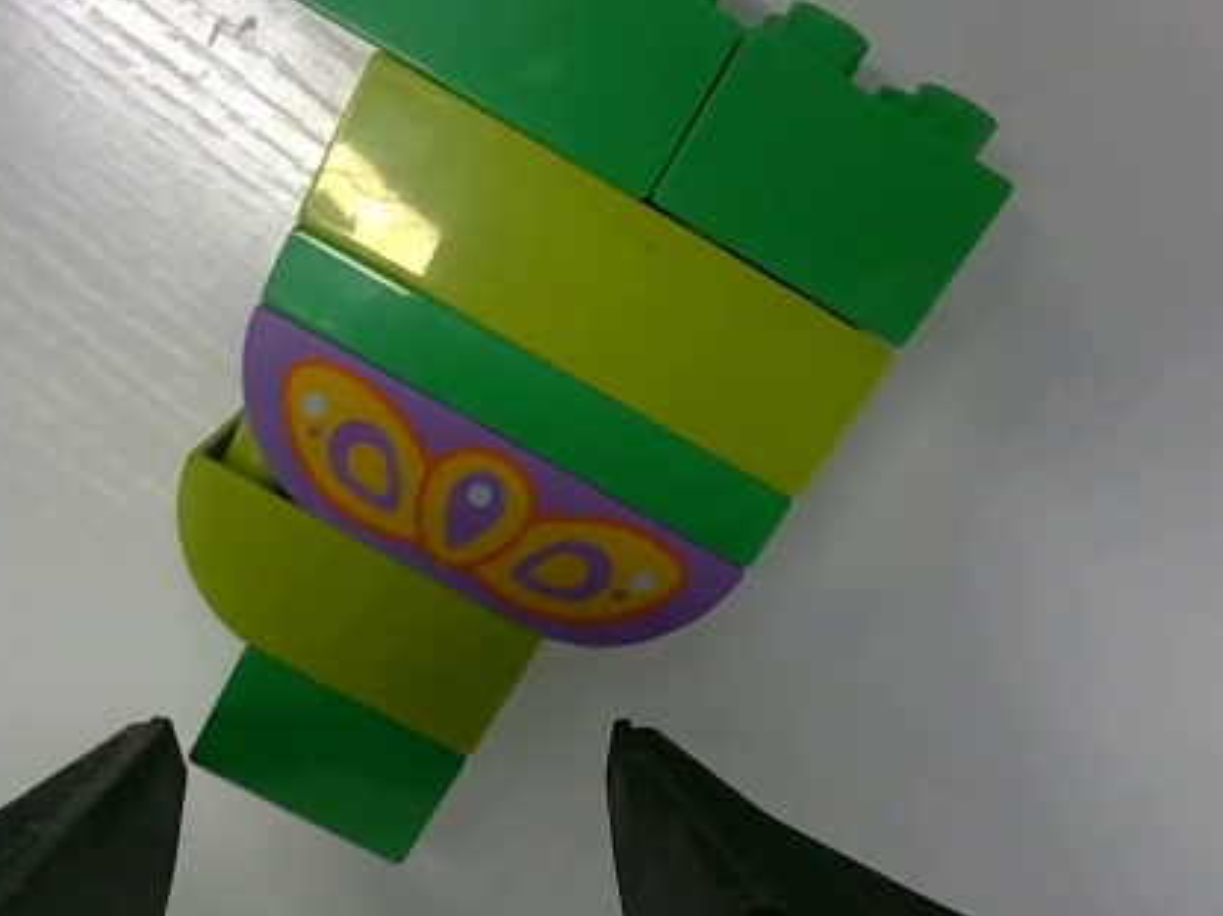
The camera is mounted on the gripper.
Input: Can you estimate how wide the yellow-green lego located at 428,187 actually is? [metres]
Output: It's about 0.019 metres across.
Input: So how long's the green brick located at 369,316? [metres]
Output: Roughly 0.063 metres at its longest.
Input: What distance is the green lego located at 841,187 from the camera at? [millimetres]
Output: Depth: 116 millimetres.
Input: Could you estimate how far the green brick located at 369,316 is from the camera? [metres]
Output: 0.125 metres or so.
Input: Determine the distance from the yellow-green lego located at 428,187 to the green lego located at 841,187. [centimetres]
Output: Approximately 4.2 centimetres.
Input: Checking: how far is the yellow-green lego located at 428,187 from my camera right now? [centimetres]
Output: Somewhere near 11.9 centimetres.
